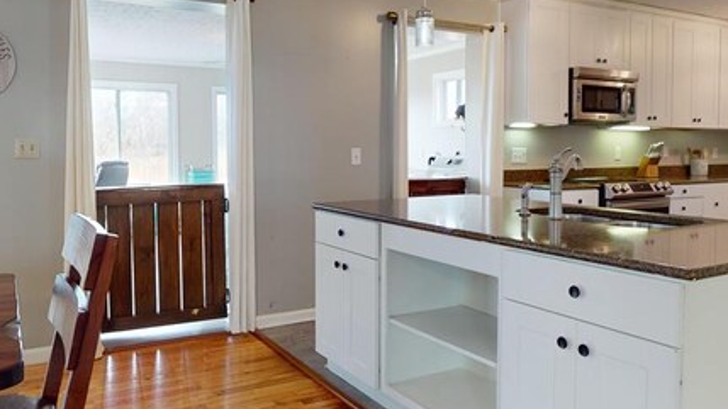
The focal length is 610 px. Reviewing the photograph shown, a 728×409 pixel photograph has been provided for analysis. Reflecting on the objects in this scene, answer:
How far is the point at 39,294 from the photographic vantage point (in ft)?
10.7

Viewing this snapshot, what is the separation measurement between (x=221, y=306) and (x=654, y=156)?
4029 millimetres

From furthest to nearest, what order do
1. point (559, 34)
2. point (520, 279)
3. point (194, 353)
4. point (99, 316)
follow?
point (559, 34) → point (194, 353) → point (520, 279) → point (99, 316)

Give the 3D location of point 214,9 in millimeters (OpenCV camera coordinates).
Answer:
(-938, -1224, 3733)

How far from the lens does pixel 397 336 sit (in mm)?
2656

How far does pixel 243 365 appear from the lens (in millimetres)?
3256

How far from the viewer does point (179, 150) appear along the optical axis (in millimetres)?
8659

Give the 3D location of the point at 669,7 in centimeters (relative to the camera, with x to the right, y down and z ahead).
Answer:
(262, -169, 519)

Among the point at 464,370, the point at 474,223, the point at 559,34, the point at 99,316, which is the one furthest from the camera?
the point at 559,34

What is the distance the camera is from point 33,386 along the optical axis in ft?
9.71

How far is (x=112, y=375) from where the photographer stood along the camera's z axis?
10.2 ft

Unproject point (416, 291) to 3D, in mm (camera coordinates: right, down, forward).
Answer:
(233, 384, 2735)

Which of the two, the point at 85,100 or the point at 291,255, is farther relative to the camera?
the point at 291,255

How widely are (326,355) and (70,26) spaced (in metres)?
2.21

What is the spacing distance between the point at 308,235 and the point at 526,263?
2349 millimetres

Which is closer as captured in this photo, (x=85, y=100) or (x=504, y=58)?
(x=85, y=100)

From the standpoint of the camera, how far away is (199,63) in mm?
8573

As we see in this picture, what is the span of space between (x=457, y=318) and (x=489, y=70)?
8.25 ft

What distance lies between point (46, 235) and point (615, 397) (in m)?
2.89

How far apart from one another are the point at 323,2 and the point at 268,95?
0.75 meters

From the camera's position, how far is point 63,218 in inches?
129

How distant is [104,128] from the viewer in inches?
321

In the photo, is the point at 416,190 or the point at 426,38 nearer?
the point at 426,38
